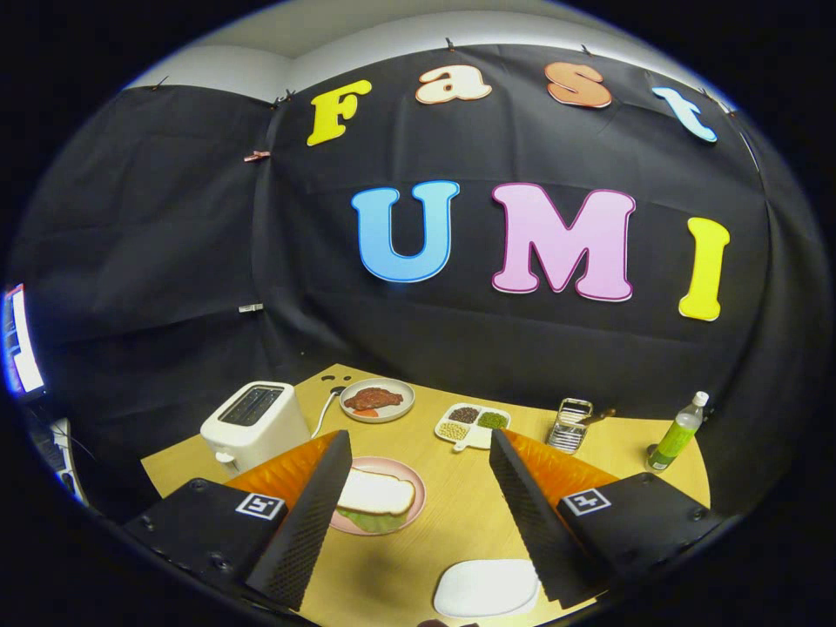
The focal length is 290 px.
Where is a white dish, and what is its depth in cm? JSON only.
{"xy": [390, 412], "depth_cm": 69.3}
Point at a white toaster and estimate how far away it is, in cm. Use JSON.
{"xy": [254, 428], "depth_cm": 36.9}
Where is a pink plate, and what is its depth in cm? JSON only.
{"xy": [378, 464], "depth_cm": 46.5}
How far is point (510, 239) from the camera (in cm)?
64.6
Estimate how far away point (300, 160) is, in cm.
86.3
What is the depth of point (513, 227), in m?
0.633
